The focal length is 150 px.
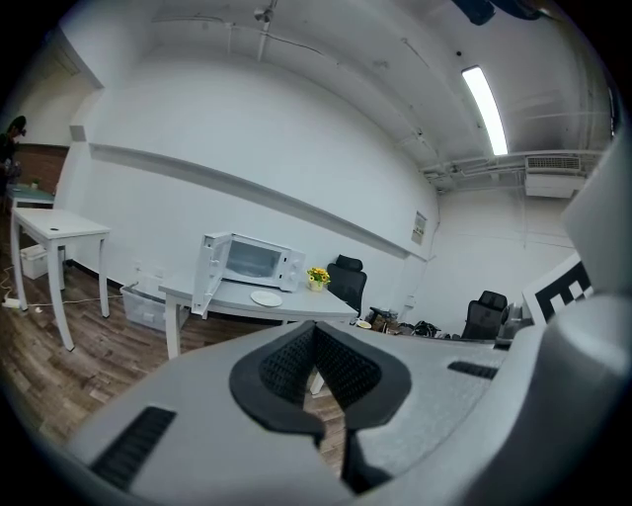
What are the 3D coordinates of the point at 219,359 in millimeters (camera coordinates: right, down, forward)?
(-46, 51, 55)

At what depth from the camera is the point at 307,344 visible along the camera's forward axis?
0.096 metres

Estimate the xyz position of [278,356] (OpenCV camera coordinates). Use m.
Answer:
(-0.021, 0.058, 0.071)

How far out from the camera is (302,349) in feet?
0.300

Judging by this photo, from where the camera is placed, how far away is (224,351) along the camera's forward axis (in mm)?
61

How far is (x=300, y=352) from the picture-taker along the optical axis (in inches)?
3.52

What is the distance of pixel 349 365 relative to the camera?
73mm

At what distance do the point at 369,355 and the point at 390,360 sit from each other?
11 mm

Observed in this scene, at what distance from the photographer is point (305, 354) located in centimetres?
9.4

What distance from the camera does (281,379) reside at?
7.3cm

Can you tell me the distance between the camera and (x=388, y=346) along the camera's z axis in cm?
6.8

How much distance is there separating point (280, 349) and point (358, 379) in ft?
0.153

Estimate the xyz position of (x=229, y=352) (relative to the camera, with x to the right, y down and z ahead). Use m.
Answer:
(-0.044, 0.051, 0.061)

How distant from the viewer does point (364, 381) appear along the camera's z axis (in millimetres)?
62

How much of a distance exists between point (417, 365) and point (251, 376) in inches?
2.82
